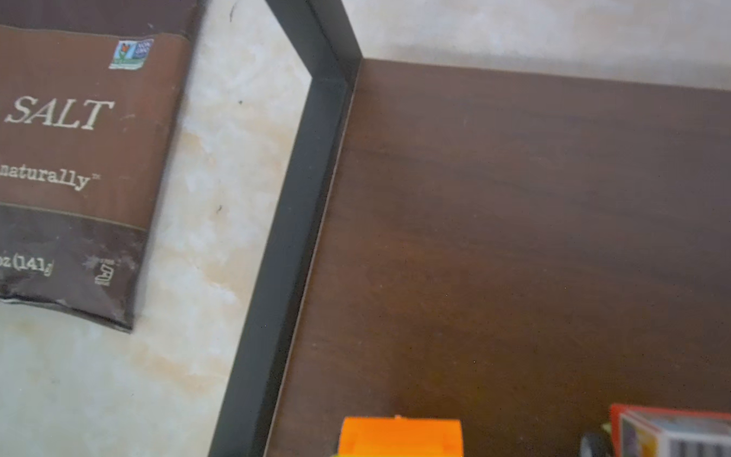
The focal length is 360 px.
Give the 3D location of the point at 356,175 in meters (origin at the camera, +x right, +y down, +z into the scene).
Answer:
(-0.003, -0.018, 0.141)

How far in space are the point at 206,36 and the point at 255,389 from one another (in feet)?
0.620

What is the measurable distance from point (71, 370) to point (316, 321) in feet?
0.530

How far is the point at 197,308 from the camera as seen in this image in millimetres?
189

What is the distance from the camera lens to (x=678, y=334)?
0.319ft

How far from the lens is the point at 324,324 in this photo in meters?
0.129

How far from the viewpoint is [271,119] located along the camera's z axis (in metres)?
0.202

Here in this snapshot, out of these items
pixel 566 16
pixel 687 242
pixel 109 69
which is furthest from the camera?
pixel 109 69

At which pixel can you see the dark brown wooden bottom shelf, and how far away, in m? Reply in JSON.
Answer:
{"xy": [563, 220], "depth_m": 0.116}

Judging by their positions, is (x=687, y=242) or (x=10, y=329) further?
(x=10, y=329)

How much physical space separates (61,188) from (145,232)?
4.9 cm

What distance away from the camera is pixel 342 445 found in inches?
3.02

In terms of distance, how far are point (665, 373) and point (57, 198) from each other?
27.8cm

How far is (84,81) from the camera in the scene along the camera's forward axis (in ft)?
0.740

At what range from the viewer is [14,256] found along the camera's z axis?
8.32 inches

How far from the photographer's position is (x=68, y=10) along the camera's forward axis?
0.784 feet

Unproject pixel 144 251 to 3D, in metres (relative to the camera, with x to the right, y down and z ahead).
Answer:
(-0.114, 0.013, 0.204)

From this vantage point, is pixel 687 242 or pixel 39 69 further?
pixel 39 69
